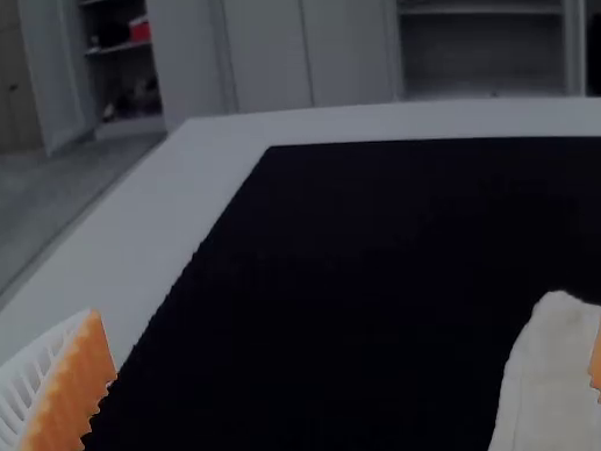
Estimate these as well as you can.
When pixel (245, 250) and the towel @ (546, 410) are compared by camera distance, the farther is pixel (245, 250).
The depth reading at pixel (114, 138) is 12.9ft.
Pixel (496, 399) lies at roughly 1.3ft from the camera.
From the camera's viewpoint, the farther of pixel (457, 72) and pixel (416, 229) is pixel (457, 72).
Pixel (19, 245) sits 8.6ft from the camera.
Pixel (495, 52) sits 11.6ft from the camera.
